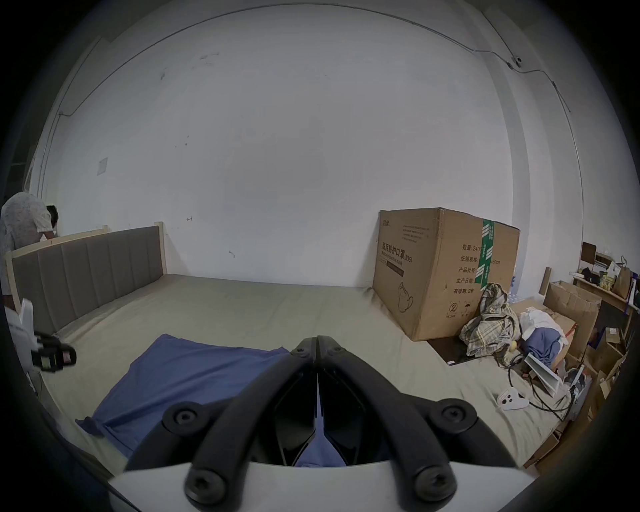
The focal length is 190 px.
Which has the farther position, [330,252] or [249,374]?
[330,252]

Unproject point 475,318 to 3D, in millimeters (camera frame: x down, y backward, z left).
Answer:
(255, -578, -638)

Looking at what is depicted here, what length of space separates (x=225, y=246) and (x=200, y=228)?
22.6 cm

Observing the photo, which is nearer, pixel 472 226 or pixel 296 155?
pixel 472 226

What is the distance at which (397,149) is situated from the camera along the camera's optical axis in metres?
1.023

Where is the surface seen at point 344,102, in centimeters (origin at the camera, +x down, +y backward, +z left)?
(-99.1, -95.1, -15.4)

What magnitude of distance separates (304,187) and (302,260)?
17.19 inches

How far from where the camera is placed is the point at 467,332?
56.5 cm

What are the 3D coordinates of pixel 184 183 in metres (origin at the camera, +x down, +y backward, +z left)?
(-0.500, -1.019, 0.930)

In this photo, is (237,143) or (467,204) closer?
(237,143)

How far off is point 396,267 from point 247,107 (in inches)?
52.68

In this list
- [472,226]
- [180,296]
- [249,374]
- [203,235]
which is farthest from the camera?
[203,235]

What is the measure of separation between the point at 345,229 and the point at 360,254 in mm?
184

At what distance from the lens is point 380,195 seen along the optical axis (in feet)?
3.576

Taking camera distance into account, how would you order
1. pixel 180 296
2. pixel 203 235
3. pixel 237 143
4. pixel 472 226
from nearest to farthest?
pixel 472 226 → pixel 180 296 → pixel 237 143 → pixel 203 235

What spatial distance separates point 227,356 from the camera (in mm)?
469

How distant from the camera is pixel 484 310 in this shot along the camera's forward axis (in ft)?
1.838

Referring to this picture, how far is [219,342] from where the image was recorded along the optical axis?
1.766 feet

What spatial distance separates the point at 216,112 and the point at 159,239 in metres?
0.978

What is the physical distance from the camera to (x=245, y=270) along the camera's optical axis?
1156 mm

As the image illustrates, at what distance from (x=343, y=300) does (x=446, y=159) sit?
1194 mm

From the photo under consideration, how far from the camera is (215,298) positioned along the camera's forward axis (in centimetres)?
85.0

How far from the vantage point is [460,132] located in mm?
971
